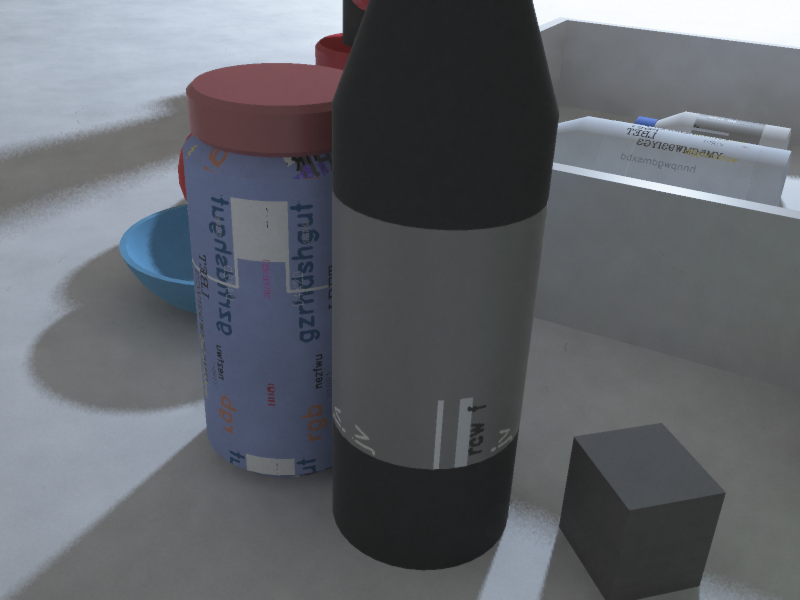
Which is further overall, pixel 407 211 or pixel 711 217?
pixel 711 217

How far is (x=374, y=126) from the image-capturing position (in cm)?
20.4

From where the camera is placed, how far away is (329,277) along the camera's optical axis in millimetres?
261

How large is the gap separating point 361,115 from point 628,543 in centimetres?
14.2

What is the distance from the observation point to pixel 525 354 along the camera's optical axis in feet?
0.808

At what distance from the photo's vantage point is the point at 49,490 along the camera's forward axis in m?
0.289

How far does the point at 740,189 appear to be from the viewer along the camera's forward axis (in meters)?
0.467

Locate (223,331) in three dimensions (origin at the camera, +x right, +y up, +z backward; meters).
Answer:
(-0.056, -0.010, -0.270)

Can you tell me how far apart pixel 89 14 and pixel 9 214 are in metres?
0.654

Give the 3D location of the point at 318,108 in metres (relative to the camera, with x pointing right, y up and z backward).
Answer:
(-0.023, 0.054, -0.238)

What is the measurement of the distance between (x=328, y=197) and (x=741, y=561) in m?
0.175

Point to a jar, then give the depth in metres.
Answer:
(264, 261), 0.253 metres

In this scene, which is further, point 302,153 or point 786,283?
point 786,283

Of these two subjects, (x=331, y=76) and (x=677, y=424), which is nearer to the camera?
(x=331, y=76)

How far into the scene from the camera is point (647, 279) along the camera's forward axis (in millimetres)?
374

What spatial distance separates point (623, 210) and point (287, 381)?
0.175 meters

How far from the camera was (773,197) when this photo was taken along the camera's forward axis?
0.460 metres

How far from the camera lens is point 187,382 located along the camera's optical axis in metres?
0.350
